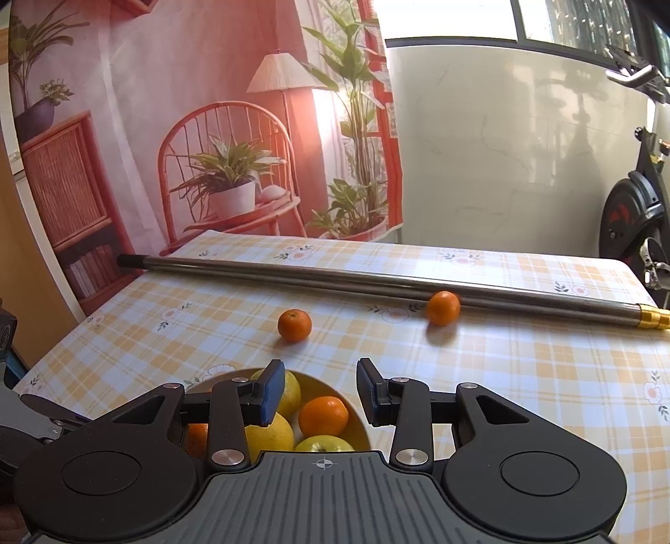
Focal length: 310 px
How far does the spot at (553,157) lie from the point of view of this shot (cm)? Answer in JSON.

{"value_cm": 98}

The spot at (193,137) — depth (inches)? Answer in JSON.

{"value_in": 27}

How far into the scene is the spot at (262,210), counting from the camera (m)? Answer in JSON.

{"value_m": 0.90}

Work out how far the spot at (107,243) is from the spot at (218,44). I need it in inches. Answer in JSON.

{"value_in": 24}

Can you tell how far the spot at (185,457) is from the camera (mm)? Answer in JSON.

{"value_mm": 54}

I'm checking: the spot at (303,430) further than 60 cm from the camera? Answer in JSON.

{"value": false}

